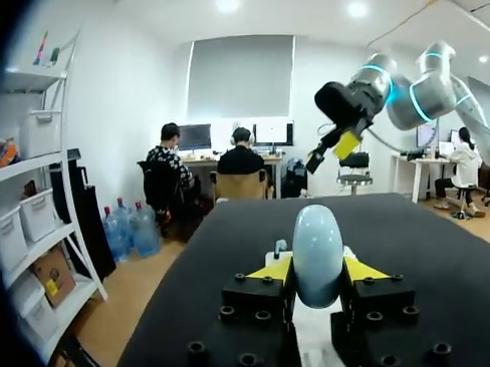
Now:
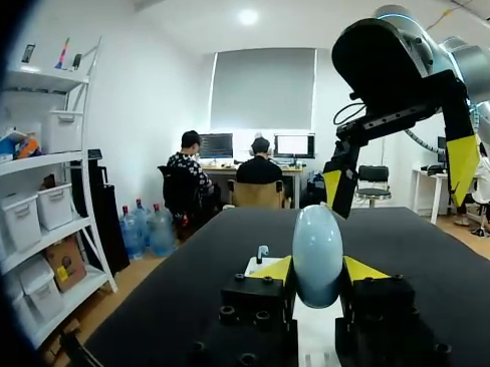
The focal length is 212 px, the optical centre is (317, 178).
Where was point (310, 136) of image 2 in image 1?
[289, 124]
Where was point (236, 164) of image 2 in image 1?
[215, 155]
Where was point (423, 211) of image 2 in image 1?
[404, 195]
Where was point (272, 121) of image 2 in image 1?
[250, 110]
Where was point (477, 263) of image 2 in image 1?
[475, 245]
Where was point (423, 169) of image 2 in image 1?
[402, 155]
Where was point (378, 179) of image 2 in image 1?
[358, 165]
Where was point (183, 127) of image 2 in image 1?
[161, 120]
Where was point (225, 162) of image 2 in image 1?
[204, 154]
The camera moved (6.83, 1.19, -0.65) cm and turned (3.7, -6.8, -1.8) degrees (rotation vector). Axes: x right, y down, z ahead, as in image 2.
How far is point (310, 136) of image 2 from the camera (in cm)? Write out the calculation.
In image 1: (289, 124)
Lens distortion: small
With the camera's turn undone = (289, 124) rotated by (-3.7, 6.8, 1.8) degrees = (316, 138)
Shift in x = 316 − 310 = 6 px, too small to triangulate
Depth by eye ≈ 274.5 cm
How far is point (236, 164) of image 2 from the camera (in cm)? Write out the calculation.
In image 1: (215, 155)
Lens distortion: too large to triangulate
Depth by eye ≈ 242.6 cm
